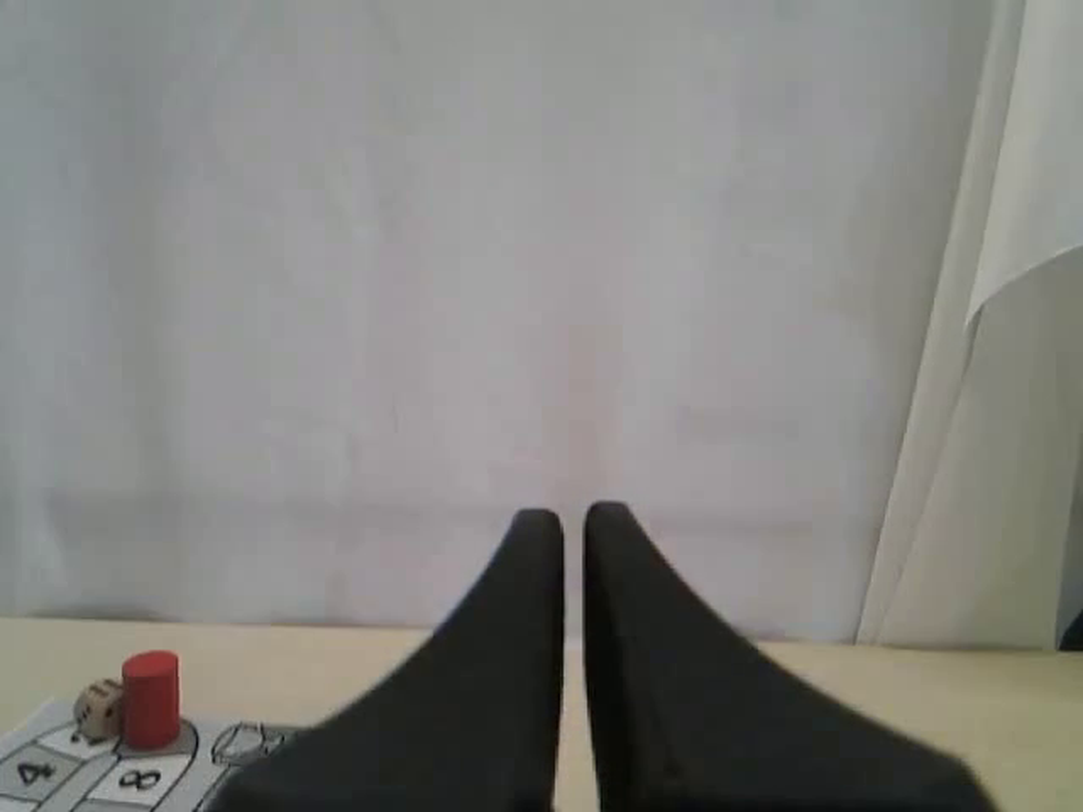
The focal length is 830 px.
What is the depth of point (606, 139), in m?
0.677
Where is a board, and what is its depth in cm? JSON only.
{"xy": [54, 770], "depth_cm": 52.5}
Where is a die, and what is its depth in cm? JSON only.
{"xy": [98, 706], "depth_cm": 55.6}
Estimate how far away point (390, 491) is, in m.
0.723
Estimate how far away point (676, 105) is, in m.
0.675
